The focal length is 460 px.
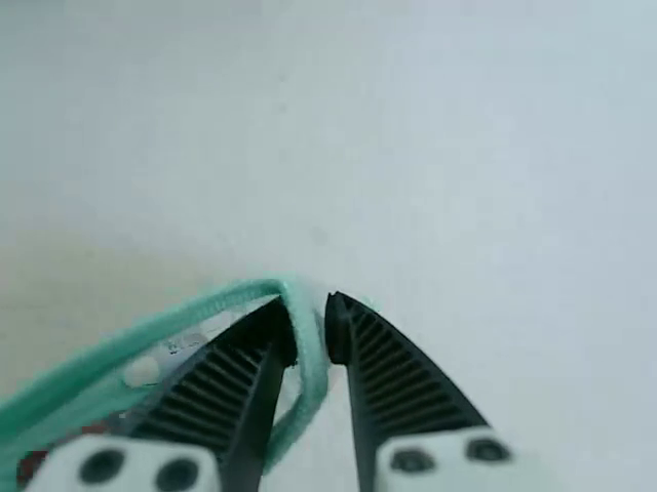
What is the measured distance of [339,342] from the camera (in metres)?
0.126

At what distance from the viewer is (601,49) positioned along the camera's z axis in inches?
12.58

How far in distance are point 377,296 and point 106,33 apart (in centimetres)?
24.3

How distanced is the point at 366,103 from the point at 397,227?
85mm

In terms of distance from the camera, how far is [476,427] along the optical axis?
0.087 meters

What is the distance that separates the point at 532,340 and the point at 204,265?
208 millimetres

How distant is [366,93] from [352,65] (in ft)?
0.072

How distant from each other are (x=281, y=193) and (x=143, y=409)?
0.211 m

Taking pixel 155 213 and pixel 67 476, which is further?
pixel 155 213

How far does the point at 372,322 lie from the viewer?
125 millimetres

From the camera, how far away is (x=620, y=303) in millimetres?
296

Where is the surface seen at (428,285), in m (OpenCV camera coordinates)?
(0.056, 0.025, 0.290)

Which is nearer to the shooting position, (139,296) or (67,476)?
(67,476)

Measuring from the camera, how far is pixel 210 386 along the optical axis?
0.097 metres

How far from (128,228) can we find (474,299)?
0.218 metres

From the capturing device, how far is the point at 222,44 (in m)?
0.303

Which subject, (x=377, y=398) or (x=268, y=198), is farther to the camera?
(x=268, y=198)

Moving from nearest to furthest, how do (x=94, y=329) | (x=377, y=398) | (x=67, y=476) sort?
(x=67, y=476) → (x=377, y=398) → (x=94, y=329)

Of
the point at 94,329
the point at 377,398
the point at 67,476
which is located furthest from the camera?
the point at 94,329

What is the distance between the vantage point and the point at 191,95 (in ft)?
0.971

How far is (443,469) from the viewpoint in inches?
2.97

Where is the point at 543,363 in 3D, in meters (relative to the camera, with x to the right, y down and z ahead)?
(0.127, 0.073, 0.288)

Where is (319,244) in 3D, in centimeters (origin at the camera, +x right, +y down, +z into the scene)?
(-1.2, -0.1, 28.8)
